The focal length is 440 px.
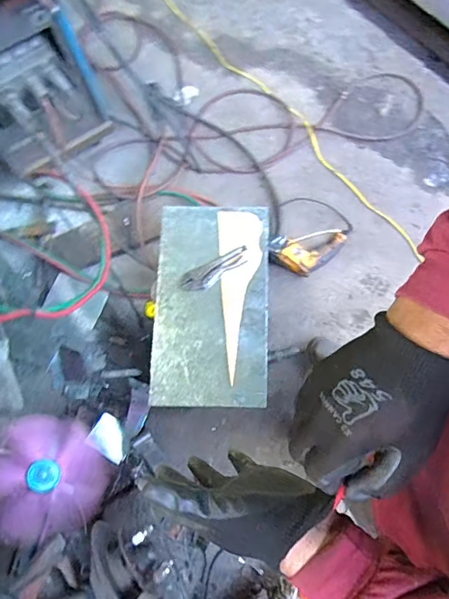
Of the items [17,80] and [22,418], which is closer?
[22,418]

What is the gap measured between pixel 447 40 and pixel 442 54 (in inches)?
2.11

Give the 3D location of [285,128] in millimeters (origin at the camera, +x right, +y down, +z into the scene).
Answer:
(230, -643, 1700)

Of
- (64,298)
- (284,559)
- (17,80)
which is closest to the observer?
(284,559)

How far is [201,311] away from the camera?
1.229 metres

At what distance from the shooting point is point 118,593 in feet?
2.627

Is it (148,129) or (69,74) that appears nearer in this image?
(69,74)

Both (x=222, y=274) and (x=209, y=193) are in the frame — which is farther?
(x=209, y=193)

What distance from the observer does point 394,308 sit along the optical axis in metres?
0.325

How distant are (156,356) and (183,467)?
37.6 cm

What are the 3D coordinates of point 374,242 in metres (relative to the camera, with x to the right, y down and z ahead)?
(0.531, -0.199, 1.569)

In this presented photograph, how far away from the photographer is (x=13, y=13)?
1153 millimetres

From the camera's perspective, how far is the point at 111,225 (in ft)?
4.995

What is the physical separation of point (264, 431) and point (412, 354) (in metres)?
1.176

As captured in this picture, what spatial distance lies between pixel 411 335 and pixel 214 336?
913mm

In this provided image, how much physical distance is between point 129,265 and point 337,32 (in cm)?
129.9

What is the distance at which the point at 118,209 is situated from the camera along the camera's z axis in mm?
1536

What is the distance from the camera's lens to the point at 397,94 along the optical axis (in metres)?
1.779

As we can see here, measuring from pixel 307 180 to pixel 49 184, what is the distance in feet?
2.949

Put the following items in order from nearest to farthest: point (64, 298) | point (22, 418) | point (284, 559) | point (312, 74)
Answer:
1. point (284, 559)
2. point (22, 418)
3. point (64, 298)
4. point (312, 74)

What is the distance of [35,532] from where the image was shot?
3.644 feet

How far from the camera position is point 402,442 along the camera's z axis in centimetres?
29.7

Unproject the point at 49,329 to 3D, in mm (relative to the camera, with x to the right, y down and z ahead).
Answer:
(-564, 99, 1445)
